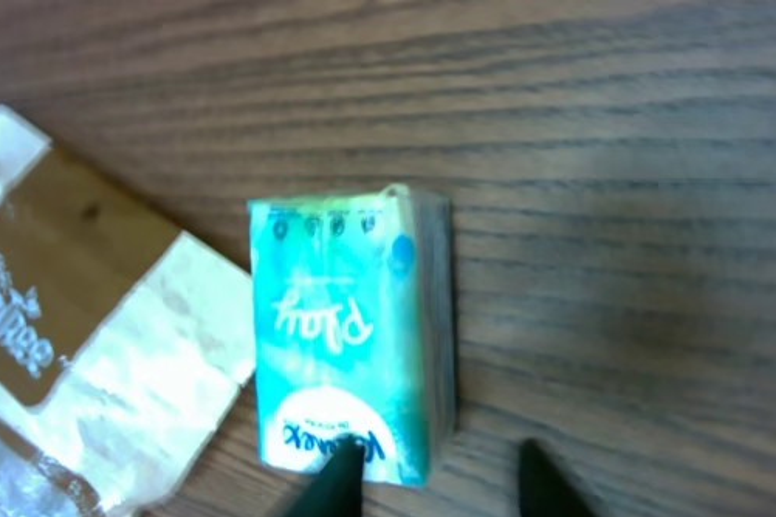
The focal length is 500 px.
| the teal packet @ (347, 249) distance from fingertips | 5.5 cm. |
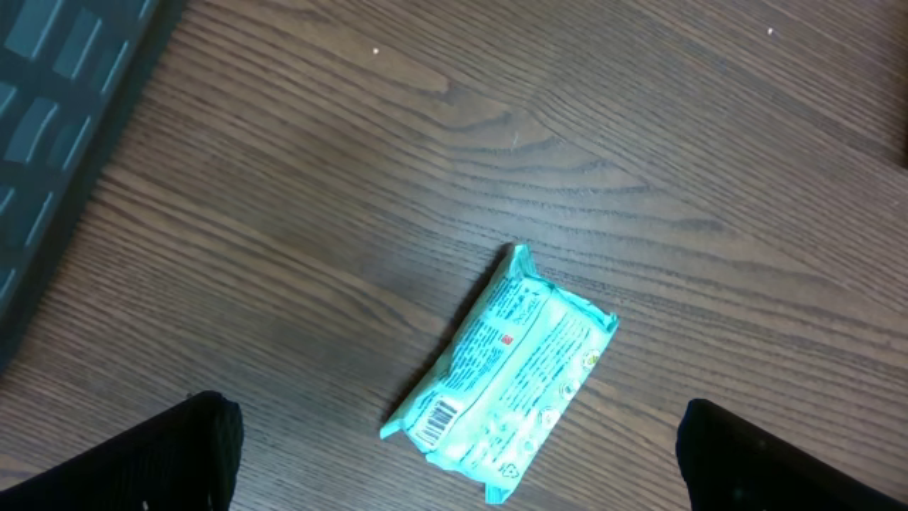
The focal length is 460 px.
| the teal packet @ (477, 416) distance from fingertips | 16.0 cm. |
